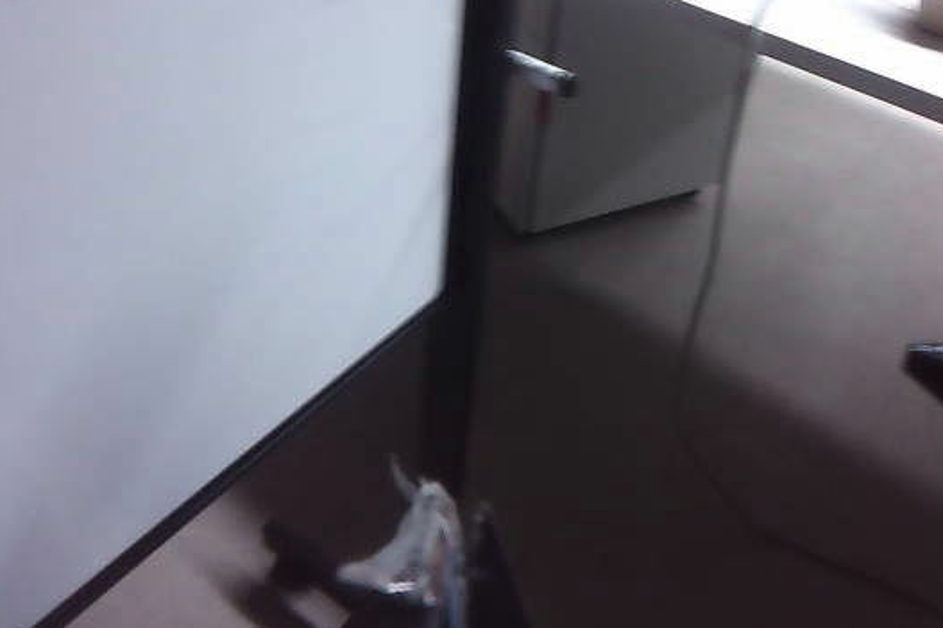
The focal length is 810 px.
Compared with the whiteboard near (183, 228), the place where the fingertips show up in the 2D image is lower.
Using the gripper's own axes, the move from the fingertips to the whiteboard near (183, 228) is 15 cm left, 10 cm down and 24 cm forward.
